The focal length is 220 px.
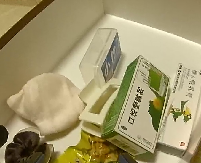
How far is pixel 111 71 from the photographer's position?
315mm

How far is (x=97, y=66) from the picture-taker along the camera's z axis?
28.3 cm

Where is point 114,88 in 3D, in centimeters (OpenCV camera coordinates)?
(1.9, 0.9, 29.3)

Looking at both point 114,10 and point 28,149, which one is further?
point 114,10

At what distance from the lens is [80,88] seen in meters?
0.332

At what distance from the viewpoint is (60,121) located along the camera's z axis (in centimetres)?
27.7

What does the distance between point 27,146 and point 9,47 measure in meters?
0.128

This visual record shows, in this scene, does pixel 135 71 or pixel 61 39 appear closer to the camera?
pixel 135 71

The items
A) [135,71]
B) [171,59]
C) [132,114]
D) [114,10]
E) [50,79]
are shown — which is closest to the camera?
[132,114]

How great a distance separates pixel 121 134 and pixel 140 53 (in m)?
0.179

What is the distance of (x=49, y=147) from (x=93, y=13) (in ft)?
0.854

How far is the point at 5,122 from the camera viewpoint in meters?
0.303

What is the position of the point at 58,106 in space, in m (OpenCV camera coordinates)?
(-0.055, 0.032, 0.284)

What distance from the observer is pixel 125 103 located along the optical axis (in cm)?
23.7

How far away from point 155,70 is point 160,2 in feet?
0.436

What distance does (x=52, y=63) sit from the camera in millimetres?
355

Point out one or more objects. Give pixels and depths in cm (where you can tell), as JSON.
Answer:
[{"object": "flat white carton", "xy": [185, 106], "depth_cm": 26.0}, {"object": "green carton", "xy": [137, 106], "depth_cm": 24.1}, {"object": "clear plastic case", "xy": [102, 56]}]

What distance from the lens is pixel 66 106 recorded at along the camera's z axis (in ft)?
0.941
